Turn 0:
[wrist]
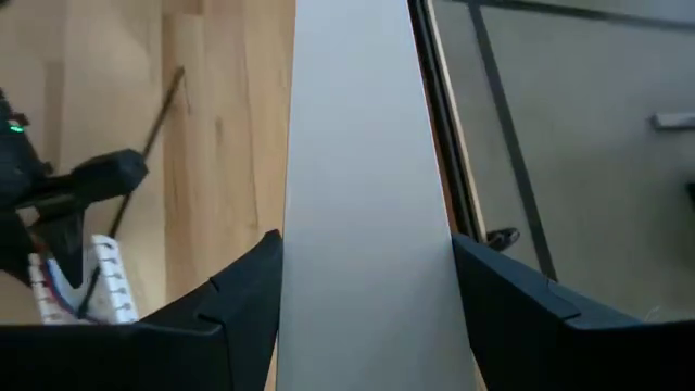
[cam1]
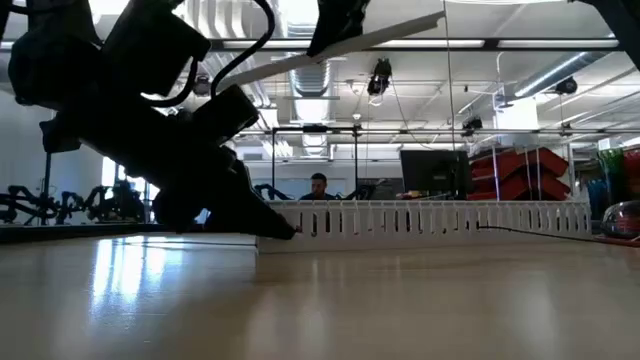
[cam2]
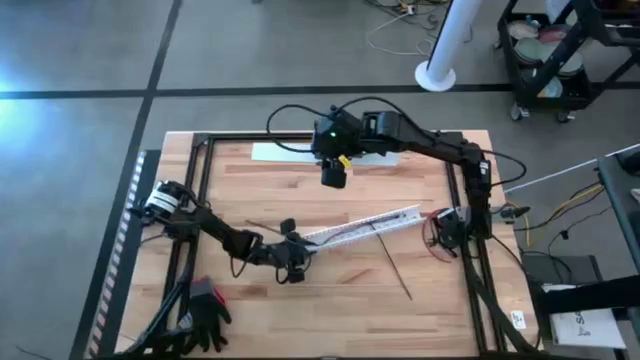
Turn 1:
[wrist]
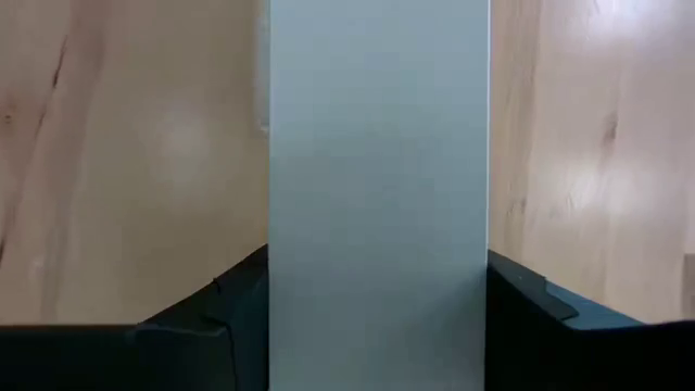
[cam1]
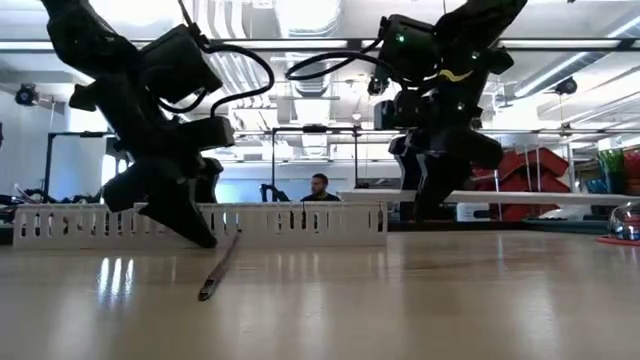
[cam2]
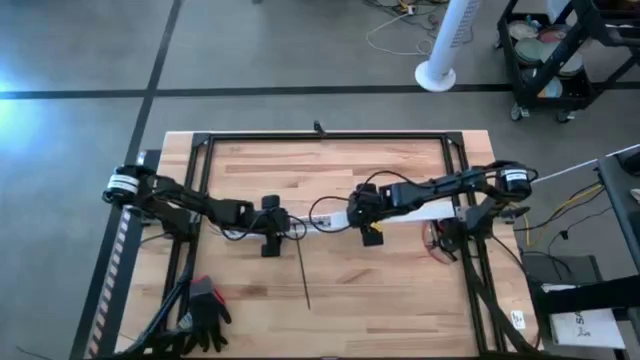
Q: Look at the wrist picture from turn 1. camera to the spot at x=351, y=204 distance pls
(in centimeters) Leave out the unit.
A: 7.6
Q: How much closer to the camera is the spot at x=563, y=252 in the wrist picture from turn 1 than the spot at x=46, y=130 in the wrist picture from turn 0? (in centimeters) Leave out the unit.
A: 19.3
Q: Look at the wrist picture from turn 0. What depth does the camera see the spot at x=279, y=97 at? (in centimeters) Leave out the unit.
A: 42.3
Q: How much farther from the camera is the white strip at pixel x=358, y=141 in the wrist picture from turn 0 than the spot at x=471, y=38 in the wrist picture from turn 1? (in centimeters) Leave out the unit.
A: 3.8
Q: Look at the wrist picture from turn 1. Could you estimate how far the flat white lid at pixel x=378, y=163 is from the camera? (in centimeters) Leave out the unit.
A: 7.6
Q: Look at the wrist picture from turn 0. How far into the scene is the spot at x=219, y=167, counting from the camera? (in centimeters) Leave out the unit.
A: 38.2
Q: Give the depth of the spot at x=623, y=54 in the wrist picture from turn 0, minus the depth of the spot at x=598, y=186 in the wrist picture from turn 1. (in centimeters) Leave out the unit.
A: 171.5
